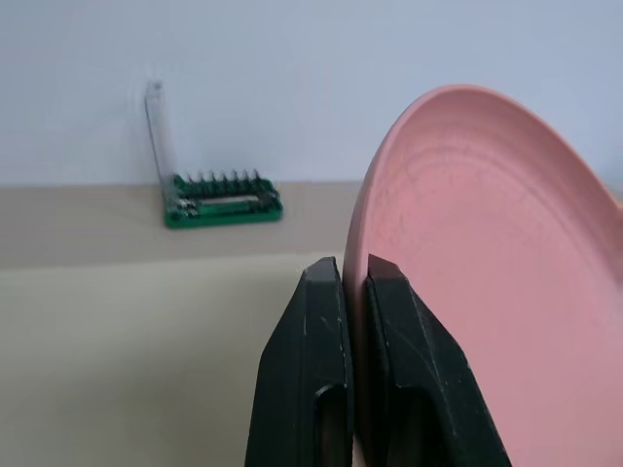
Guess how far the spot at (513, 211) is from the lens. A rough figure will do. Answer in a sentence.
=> In this image, the depth of the spot at (513, 211) is roughly 18 cm.
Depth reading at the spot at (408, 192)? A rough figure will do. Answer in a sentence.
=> From the viewpoint of this photo, the spot at (408, 192) is 14 cm away.
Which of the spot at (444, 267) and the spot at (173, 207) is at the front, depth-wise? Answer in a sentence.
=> Looking at the spot at (444, 267) and the spot at (173, 207), what sits nearer the lens is the spot at (444, 267).
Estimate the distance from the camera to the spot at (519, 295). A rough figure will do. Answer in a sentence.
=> The spot at (519, 295) lies at roughly 16 cm from the camera.
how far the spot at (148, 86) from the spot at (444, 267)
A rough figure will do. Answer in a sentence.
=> In the real scene, the spot at (148, 86) and the spot at (444, 267) are separated by 52 cm, point to point.
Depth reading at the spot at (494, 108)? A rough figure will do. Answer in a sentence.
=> Along the camera's viewing axis, the spot at (494, 108) is 16 cm out.
